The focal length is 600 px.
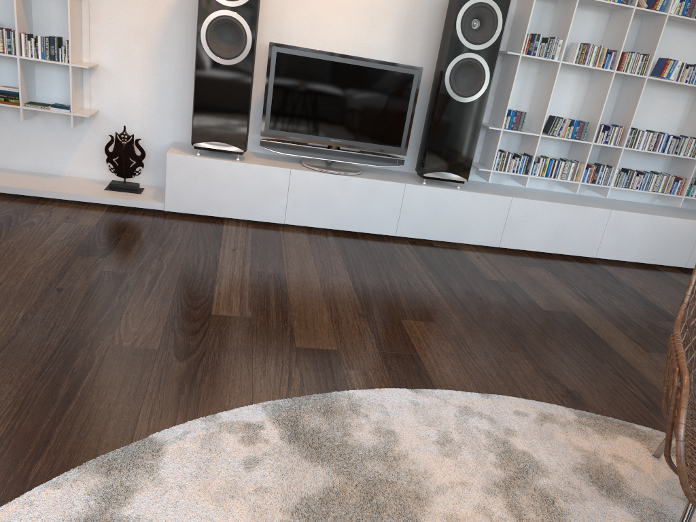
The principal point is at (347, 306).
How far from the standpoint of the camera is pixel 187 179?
3.16 metres

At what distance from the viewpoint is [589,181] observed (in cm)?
365

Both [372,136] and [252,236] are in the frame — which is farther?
[372,136]

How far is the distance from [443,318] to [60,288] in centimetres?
150

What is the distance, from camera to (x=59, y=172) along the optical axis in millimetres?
3386

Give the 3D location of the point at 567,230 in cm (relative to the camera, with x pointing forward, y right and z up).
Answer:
(360, 132, 46)

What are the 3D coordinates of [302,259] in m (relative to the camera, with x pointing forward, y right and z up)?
(2.92, -0.22, 0.23)

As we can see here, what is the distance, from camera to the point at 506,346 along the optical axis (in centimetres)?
237

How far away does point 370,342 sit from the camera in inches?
87.2

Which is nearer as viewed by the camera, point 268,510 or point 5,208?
point 268,510

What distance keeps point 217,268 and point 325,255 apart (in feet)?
1.98

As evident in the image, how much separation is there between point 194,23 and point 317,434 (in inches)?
98.7

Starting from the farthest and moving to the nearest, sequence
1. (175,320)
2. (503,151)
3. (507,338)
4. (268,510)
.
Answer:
1. (503,151)
2. (507,338)
3. (175,320)
4. (268,510)

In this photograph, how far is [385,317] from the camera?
2.44 metres

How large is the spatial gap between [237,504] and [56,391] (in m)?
0.66

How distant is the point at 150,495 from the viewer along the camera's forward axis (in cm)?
133

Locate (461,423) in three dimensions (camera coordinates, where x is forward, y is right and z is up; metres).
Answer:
(1.79, 0.34, -0.35)

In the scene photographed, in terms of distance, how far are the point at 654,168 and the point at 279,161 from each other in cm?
243

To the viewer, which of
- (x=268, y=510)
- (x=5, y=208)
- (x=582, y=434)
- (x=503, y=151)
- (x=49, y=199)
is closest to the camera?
(x=268, y=510)

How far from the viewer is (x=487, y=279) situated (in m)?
3.09

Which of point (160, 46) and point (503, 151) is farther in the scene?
point (503, 151)

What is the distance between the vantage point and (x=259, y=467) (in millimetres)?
1471

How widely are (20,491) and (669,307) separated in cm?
302
